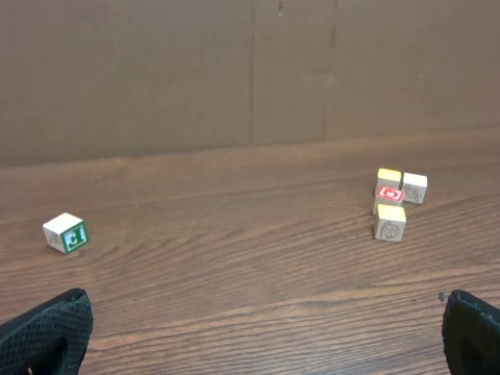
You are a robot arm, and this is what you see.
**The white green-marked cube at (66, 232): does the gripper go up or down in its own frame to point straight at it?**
down

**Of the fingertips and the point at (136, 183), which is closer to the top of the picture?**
the point at (136, 183)

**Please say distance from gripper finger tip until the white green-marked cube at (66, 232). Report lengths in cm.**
33.1 cm

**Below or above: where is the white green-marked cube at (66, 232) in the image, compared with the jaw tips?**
above

